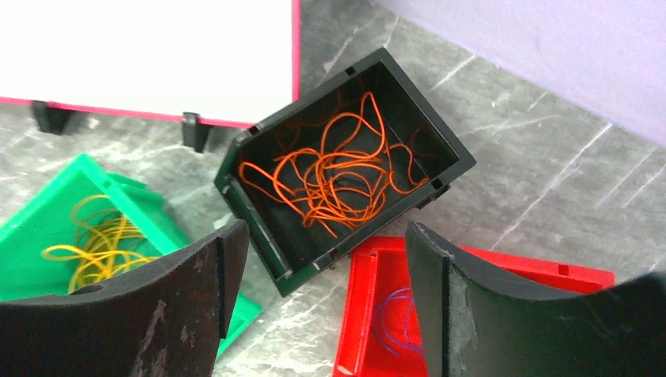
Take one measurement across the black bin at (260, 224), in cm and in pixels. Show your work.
True size: about 11.7 cm
Edges: (297, 101), (380, 229)
Size in the image = sqrt((380 - 297)^2 + (229 - 101)^2) = 153 px
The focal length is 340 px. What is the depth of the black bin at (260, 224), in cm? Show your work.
Depth = focal length * true size / size in the image = 340 * 11.7 / 153 = 26.0 cm
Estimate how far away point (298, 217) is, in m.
0.319
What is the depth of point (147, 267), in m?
0.090
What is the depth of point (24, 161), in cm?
34.4
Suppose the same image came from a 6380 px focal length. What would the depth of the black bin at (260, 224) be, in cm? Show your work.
Depth = focal length * true size / size in the image = 6380 * 11.7 / 153 = 487.9 cm
